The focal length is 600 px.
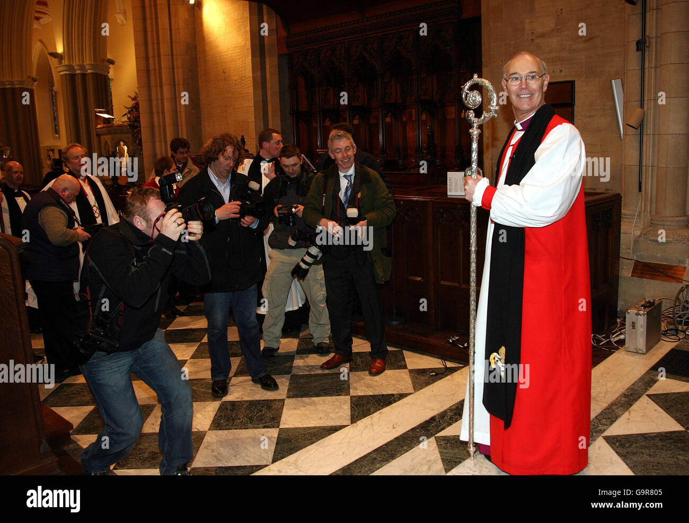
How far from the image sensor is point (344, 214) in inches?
159

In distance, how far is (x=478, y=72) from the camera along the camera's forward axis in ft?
22.3

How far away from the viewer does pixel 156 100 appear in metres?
9.67

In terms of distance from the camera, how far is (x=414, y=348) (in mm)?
4625

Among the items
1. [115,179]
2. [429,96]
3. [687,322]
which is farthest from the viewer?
[115,179]

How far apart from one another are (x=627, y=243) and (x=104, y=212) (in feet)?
14.3

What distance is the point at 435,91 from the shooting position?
7363 millimetres

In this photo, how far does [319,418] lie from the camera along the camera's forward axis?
3.51 metres

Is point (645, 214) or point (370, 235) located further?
point (645, 214)

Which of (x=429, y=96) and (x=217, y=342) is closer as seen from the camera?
(x=217, y=342)

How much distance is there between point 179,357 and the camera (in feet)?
15.3

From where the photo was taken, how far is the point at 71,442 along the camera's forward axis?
3.36 meters

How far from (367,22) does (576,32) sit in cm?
313

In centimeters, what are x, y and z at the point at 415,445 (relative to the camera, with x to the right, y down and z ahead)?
(35, 90, 291)

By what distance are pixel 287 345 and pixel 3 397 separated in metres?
2.76

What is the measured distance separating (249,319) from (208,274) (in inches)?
38.8

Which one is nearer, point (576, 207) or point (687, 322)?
point (576, 207)

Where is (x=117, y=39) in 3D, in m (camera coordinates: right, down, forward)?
(-6.68, -6.53, 17.53)

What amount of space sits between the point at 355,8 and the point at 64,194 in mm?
4914

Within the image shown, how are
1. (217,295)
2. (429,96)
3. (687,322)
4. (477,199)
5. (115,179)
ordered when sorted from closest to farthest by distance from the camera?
(477,199)
(217,295)
(687,322)
(429,96)
(115,179)

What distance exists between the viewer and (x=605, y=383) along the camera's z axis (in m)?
3.45

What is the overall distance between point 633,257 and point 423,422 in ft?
9.35

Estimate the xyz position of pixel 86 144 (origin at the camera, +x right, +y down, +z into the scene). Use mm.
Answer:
(-6301, -2849, 14570)
